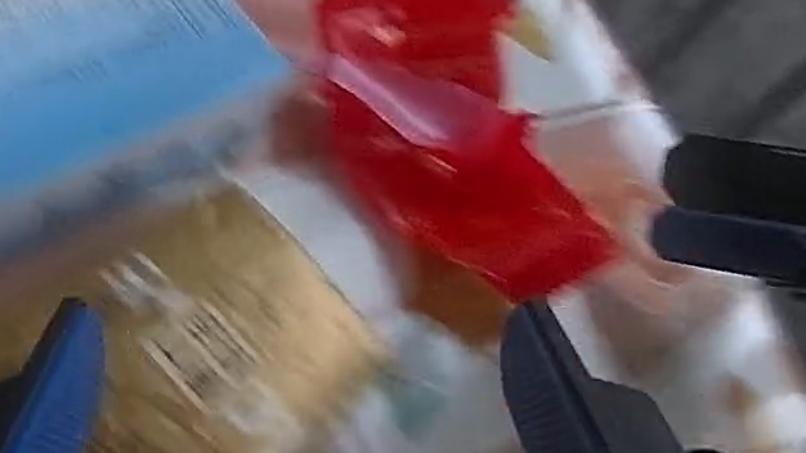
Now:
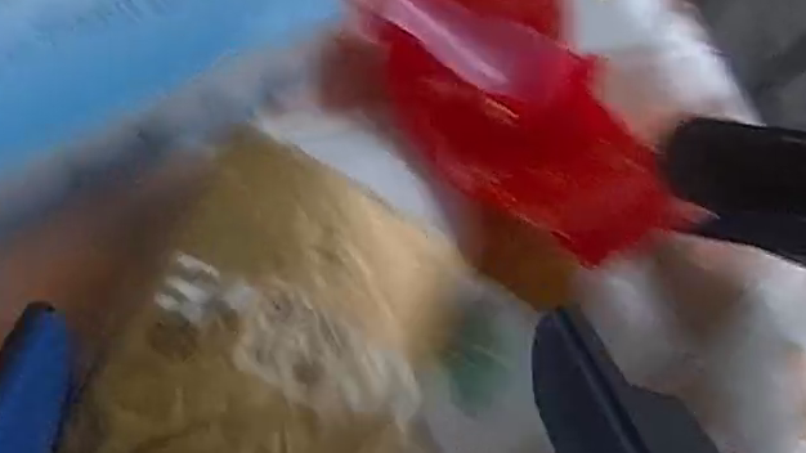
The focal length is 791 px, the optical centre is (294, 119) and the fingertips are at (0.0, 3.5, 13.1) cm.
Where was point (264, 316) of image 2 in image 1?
[218, 342]
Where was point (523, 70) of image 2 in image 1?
[460, 127]
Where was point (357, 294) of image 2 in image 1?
[301, 326]
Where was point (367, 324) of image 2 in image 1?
[311, 354]
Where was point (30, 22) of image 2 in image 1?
[13, 77]
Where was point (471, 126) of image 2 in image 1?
[410, 179]
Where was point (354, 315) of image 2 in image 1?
[299, 346]
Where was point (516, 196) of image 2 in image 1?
[451, 242]
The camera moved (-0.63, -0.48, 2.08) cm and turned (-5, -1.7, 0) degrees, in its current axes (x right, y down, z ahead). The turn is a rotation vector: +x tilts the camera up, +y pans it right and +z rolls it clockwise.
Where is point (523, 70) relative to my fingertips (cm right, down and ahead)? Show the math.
Match in image 1: (460, 127)
Lens distortion: too large to triangulate
Estimated depth: about 19.9 cm
Right of the camera: about 5.9 cm
Down from the camera: about -1.3 cm
Offset = (right, down, depth) - fingertips = (5.9, -1.3, 19.9) - (0.0, 3.5, 13.1) = (5.9, -4.8, 6.8) cm
Between the fingers? no
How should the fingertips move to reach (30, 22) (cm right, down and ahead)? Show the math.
Match in image 1: (13, 77)
Lens distortion: too large to triangulate
Estimated depth: about 13.4 cm
Right of the camera: about -4.7 cm
Down from the camera: about -1.7 cm
Offset = (right, down, depth) - fingertips = (-4.7, -1.7, 13.4) - (0.0, 3.5, 13.1) = (-4.7, -5.2, 0.3) cm
Between the fingers? no
